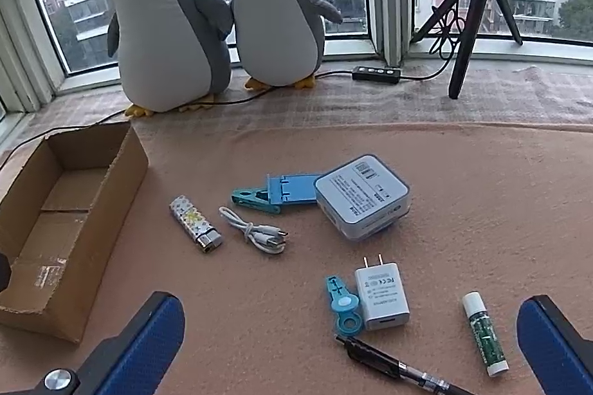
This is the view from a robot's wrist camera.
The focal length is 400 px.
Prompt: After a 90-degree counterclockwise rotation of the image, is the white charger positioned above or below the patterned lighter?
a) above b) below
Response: a

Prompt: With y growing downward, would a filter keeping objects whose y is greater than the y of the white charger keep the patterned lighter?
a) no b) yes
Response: a

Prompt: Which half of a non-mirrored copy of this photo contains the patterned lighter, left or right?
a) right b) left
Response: b

